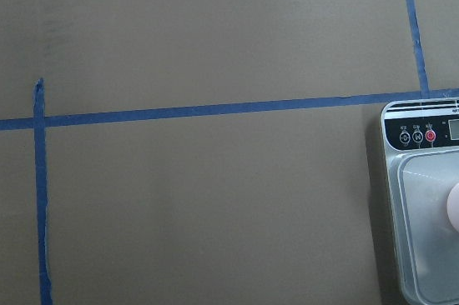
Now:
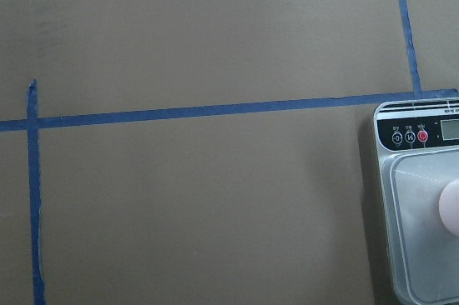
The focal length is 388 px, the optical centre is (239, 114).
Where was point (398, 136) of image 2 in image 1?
[406, 135]
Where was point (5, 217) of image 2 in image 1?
[12, 215]
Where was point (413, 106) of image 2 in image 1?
[421, 105]
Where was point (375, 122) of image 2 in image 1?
[383, 121]
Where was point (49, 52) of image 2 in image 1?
[56, 51]
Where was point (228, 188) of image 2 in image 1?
[234, 188]
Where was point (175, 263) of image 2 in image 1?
[182, 263]
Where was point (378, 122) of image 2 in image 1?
[385, 121]
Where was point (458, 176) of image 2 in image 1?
out of view
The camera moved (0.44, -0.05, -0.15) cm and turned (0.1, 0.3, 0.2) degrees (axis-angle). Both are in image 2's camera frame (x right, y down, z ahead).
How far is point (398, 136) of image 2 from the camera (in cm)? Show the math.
In image 1: (406, 135)
Lens distortion: small
Corrected for the turn = (406, 135) rotated by (-0.1, -0.3, -0.2) degrees = (404, 135)
Shift in x = 404 − 398 = 6 px, too small to triangulate
Depth ≈ 40.3 cm
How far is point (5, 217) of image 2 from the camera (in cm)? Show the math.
In image 1: (12, 215)
Lens distortion: small
Corrected for the turn = (12, 215) rotated by (-0.1, -0.3, -0.2) degrees = (10, 217)
Shift in x = 10 − 5 = 5 px, too small to triangulate
Depth ≈ 34.9 cm
